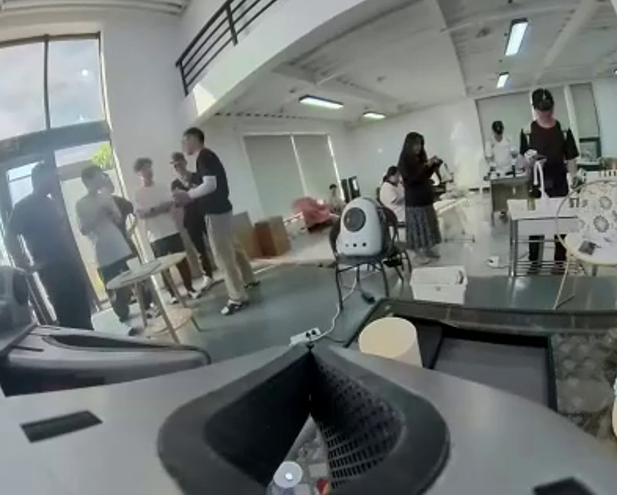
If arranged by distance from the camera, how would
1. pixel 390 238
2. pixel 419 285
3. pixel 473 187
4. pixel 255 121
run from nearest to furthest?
pixel 419 285 → pixel 390 238 → pixel 255 121 → pixel 473 187

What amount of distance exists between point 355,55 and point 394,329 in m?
3.62

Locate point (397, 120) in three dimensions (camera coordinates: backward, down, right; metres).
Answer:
(-5.181, -3.125, 2.224)

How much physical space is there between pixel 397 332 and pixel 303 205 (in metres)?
5.25

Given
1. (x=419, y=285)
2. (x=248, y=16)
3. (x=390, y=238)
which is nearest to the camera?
(x=419, y=285)

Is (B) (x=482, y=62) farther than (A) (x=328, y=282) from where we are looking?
Yes

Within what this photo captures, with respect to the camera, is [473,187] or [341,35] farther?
[473,187]

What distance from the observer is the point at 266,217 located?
472.4 cm

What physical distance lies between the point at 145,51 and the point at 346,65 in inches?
128.88

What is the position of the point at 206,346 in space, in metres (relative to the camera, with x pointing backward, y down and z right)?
(-1.674, 0.759, -0.771)

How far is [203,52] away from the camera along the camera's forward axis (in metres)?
2.72

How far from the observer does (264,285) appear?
2724 mm

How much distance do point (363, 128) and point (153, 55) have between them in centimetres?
489.6

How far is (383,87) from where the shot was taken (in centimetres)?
396.1

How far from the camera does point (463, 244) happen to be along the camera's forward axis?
2817 millimetres

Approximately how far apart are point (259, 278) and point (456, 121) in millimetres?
5636

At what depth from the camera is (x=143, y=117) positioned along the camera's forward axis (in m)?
2.89

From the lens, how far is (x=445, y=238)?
3.22 metres

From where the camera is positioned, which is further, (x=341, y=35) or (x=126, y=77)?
(x=126, y=77)

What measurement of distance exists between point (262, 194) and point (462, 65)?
4.53 meters

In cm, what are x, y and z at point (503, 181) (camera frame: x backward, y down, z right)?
(-281.1, -92.1, 285.1)

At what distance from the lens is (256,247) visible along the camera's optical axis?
4.42 metres

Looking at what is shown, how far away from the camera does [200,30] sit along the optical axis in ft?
8.26
